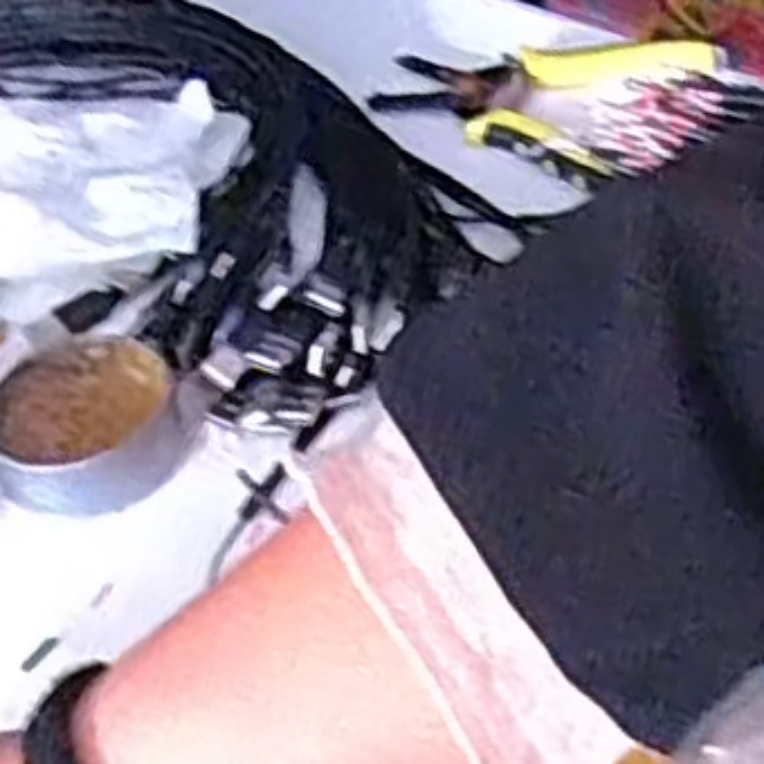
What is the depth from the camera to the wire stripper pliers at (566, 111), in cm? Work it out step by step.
Edges: (369, 105), (763, 81)
Actual size parallel to the image plane ≈ 18.4 cm
Apparent size = sqrt((763 - 369)^2 + (105 - 81)^2) = 395 px
Focal length ≈ 1460 px
Distance = focal length * actual size / apparent size = 1460 * 18.4 / 395 = 68.0 cm
